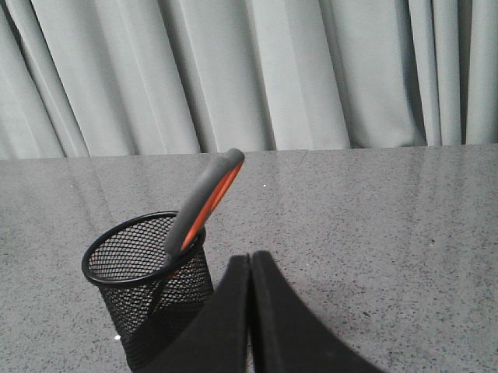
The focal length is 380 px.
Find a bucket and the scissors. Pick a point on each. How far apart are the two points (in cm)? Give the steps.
Bucket: at (149, 288), depth ~ 24.0 cm
Scissors: at (204, 203), depth ~ 19.9 cm
Difference in the image plane ~ 6.8 cm
Depth difference = 24.0 - 19.9 = 4.1 cm
Straight-line distance = sqrt(difference in the image plane**2 + depth difference**2) = sqrt(6.8**2 + 4.1**2) = 7.9 cm
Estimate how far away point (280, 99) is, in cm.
65.1
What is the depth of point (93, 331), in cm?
33.9
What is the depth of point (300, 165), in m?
0.604
